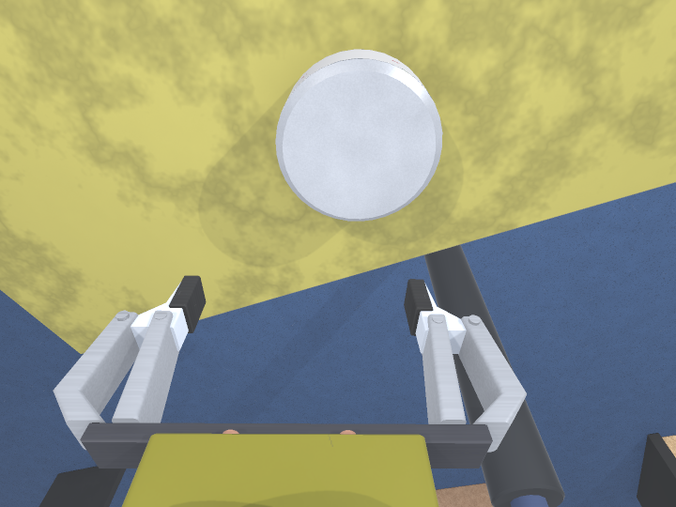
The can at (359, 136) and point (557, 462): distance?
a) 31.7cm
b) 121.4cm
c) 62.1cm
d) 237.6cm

d) 237.6cm

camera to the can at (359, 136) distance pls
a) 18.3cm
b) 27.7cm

a) 18.3cm

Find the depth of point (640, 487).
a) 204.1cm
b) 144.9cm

a) 204.1cm

